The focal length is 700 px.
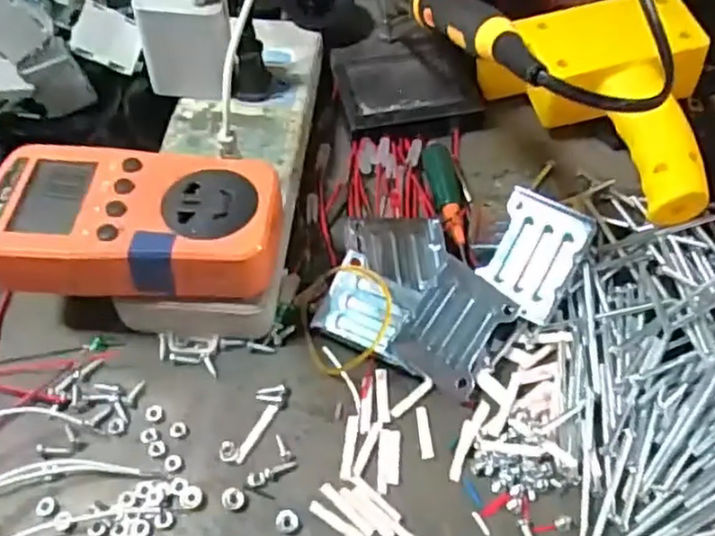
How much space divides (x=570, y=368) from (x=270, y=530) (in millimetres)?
158

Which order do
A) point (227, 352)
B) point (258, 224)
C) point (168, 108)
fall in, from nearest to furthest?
point (258, 224), point (227, 352), point (168, 108)

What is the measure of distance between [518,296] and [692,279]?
0.092 meters

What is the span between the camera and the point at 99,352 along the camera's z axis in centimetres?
33.9

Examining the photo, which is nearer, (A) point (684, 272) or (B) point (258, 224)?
(B) point (258, 224)

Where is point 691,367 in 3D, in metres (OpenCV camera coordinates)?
(0.159, 0.047, 0.325)

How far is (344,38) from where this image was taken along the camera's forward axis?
46.6 cm

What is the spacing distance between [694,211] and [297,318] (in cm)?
21.5

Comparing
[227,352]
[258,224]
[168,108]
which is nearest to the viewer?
[258,224]

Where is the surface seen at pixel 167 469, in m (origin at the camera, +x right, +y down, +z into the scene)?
(-0.082, 0.087, 0.305)

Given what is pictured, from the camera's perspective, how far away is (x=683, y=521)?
11.49 inches

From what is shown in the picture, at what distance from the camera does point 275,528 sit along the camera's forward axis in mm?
291

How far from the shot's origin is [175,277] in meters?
0.308

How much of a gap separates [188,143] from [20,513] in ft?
0.649

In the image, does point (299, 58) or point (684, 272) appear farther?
point (299, 58)

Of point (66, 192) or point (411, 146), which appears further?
point (411, 146)

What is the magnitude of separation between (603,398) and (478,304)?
7.3 cm

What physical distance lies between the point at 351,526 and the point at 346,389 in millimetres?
63

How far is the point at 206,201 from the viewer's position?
31.5 cm

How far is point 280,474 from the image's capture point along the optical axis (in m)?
0.306

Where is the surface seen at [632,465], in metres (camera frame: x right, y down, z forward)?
(0.122, 0.087, 0.303)

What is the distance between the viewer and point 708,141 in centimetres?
41.4

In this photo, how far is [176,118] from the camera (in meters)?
0.399
